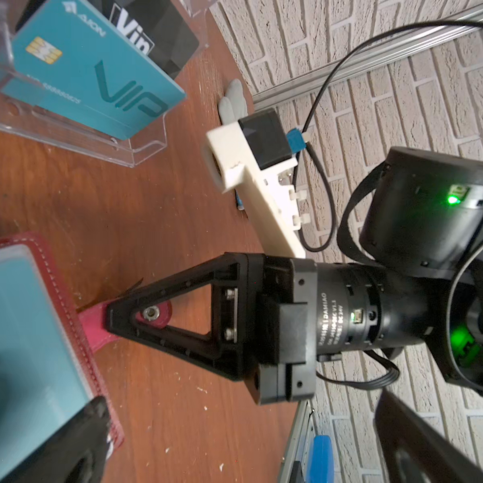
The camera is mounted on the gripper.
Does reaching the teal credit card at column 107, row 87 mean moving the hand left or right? My answer: left.
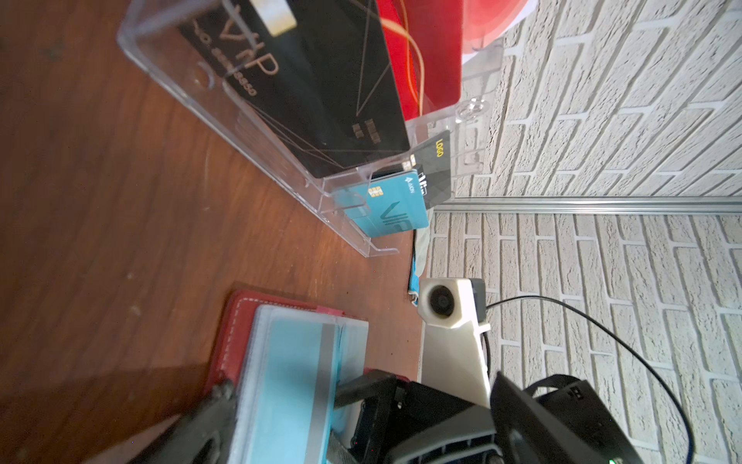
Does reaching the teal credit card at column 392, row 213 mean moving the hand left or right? My answer: right.
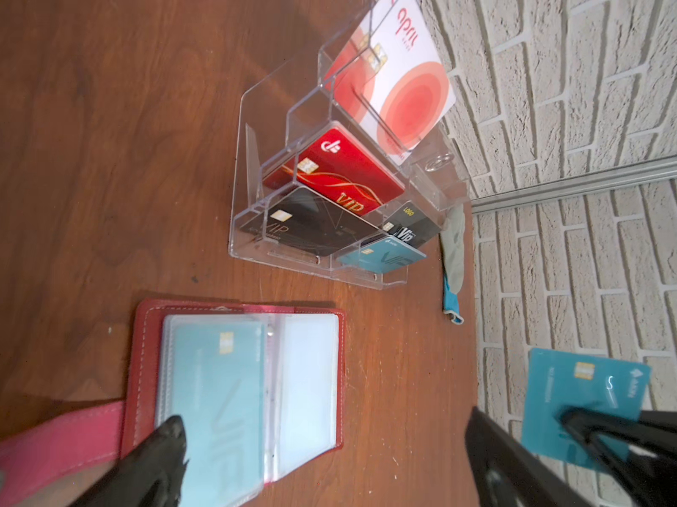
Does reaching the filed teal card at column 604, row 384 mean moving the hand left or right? My answer: right.
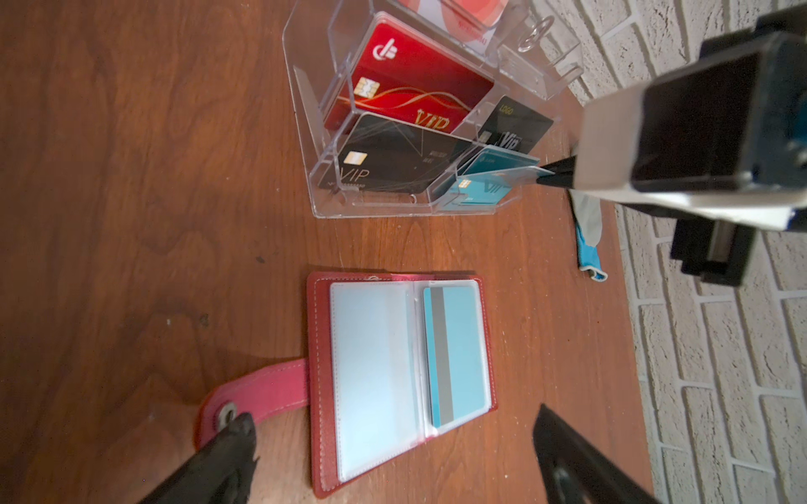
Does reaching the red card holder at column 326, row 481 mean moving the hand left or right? My answer: left.
